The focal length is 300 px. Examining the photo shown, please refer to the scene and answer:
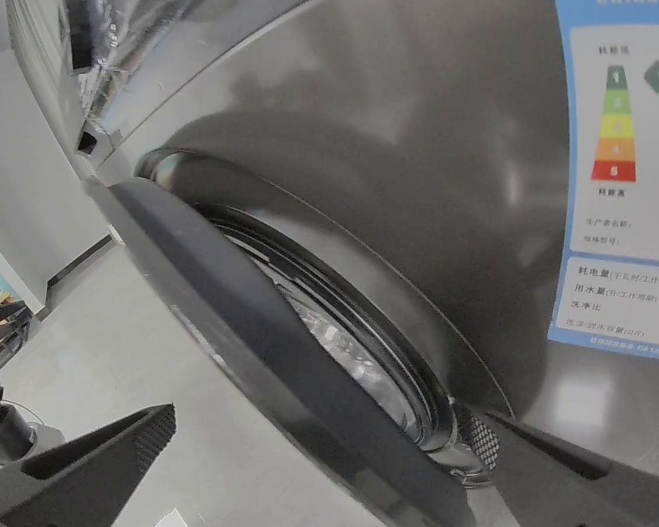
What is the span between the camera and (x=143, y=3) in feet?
0.276

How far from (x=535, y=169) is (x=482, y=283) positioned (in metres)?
0.044

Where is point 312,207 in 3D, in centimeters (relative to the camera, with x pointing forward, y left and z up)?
(12.5, 0.7, 2.3)

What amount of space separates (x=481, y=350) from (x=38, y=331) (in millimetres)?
3222

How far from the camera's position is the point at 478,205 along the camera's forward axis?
80 mm

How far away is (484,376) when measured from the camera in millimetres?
129

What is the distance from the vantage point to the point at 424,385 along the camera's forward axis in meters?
0.182

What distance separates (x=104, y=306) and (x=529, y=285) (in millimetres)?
2421

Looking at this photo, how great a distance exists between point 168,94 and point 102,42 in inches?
2.48

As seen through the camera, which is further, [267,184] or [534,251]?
[267,184]

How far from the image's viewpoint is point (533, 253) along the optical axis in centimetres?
7.9

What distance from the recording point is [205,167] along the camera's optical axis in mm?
154

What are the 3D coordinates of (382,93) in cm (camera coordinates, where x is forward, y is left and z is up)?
(7.4, -1.5, 4.5)

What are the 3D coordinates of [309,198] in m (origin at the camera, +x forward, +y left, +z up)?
(0.123, 0.008, 0.026)

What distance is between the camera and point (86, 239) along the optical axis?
9.461ft

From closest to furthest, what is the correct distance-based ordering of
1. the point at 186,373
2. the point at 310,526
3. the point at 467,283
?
the point at 467,283 → the point at 310,526 → the point at 186,373

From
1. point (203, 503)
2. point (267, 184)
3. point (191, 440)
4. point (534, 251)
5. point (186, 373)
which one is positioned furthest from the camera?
point (186, 373)

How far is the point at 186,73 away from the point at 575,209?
0.481 ft

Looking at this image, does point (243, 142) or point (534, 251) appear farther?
point (243, 142)

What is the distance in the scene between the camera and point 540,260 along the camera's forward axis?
0.078 meters

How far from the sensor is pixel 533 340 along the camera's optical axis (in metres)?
0.098

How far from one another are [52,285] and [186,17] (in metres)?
4.225
